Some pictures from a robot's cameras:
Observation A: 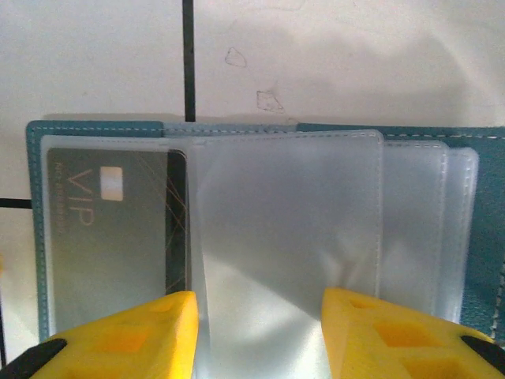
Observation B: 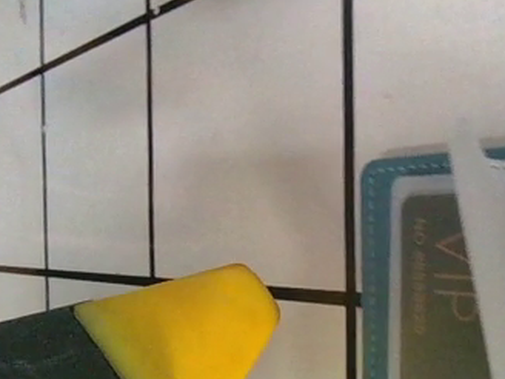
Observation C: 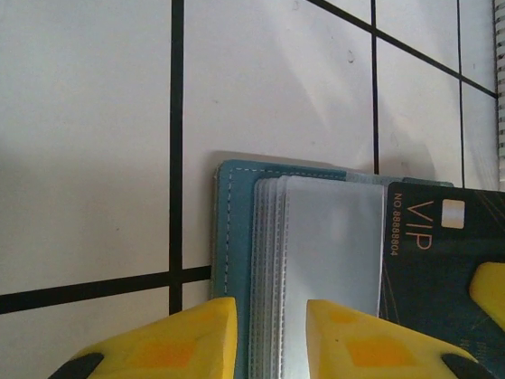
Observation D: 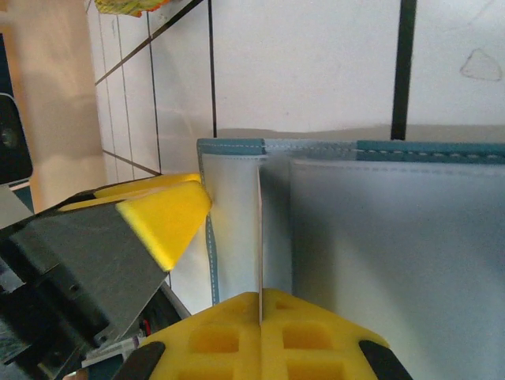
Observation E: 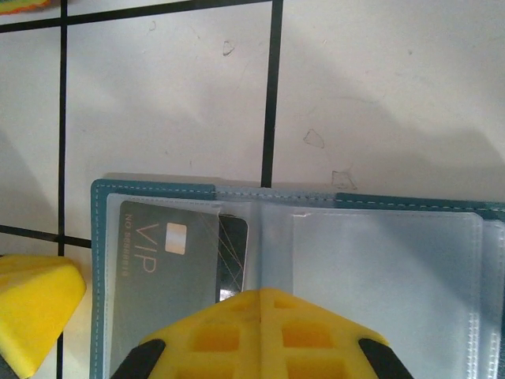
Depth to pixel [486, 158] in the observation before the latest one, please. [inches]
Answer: 2.4
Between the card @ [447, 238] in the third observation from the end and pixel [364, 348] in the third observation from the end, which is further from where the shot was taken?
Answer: card @ [447, 238] in the third observation from the end
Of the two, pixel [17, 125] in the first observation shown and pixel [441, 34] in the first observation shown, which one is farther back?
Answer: pixel [17, 125] in the first observation shown
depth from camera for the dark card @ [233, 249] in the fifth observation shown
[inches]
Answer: 4.3
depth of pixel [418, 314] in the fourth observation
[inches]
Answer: 3.0
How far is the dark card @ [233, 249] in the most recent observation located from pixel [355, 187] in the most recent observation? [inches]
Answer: 1.8
